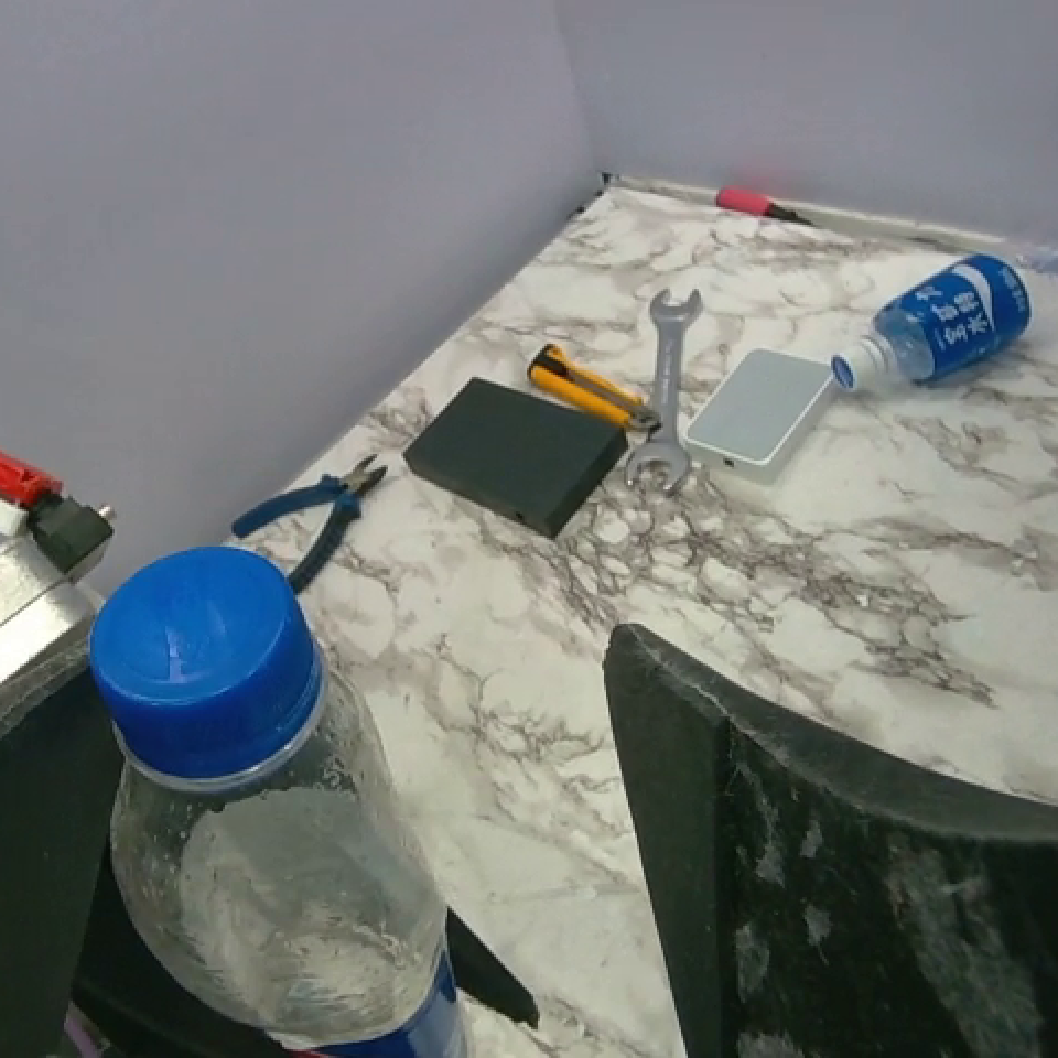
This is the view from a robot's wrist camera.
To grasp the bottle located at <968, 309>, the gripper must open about 6.1 cm.
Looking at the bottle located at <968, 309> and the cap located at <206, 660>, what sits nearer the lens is the cap.
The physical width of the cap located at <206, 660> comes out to 2.8 cm.
